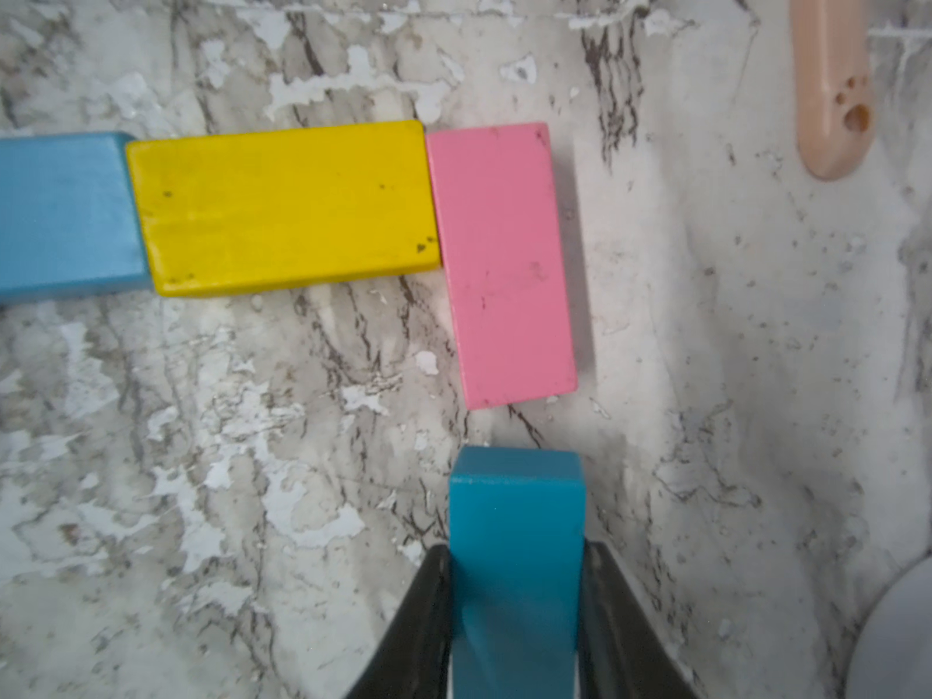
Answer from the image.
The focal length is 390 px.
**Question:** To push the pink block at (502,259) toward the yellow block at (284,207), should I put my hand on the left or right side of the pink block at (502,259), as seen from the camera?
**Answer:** Right.

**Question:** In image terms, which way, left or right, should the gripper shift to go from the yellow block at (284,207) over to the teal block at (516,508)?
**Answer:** Right.

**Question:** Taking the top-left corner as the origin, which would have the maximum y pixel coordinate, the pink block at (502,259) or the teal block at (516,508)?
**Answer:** The teal block.

